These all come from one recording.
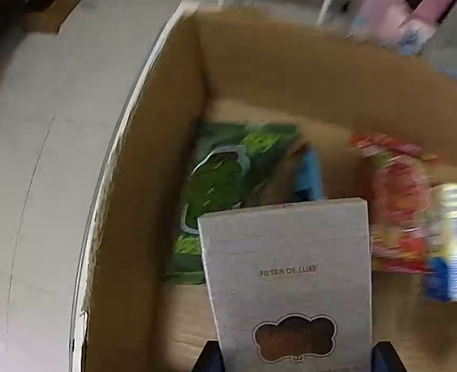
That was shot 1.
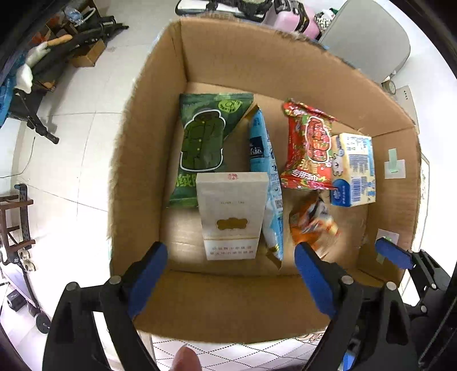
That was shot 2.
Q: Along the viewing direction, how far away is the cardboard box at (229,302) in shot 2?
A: It's about 16.4 cm away.
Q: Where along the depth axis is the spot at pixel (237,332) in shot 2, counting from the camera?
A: Around 12.0 cm.
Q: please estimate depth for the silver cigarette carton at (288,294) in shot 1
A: About 9.8 cm from the camera.
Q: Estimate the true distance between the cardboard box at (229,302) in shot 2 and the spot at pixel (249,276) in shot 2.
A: Estimated: 7.2 cm.
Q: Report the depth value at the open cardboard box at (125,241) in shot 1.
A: The camera is 18.8 cm from the open cardboard box at (125,241) in shot 1.
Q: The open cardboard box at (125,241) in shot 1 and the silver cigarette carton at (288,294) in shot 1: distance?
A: approx 12.2 cm
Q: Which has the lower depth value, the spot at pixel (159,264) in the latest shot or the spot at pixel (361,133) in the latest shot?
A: It's the spot at pixel (159,264) in the latest shot.
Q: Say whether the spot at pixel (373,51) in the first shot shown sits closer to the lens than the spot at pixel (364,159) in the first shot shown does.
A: yep
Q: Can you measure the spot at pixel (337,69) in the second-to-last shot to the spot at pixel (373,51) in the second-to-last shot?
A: Somewhere around 3.5 cm.
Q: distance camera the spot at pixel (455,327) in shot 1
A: Maybe 24.6 cm.
